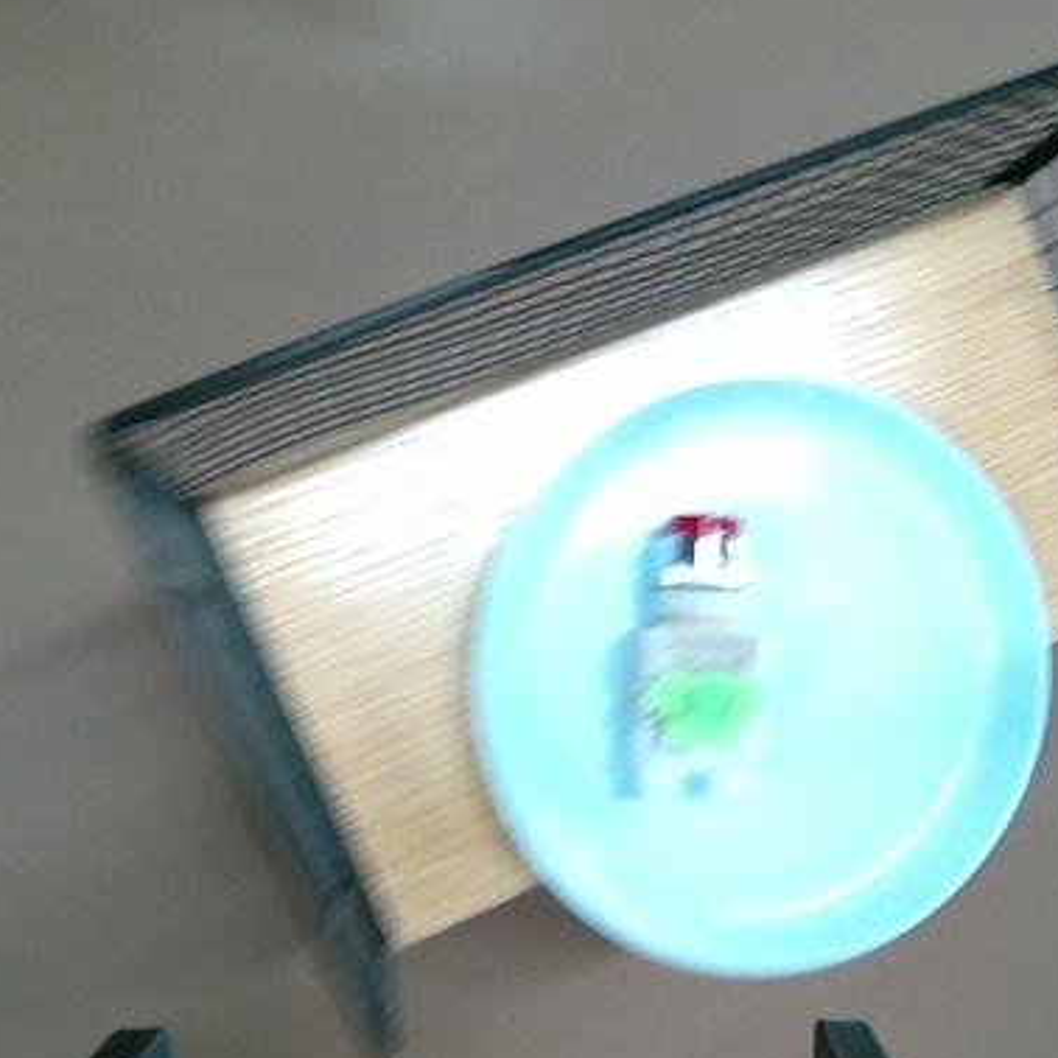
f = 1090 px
* **the plate located at (891, 605) breadth:** 0.189 m
* **viewer distance to the plate located at (891, 605):** 0.355 m
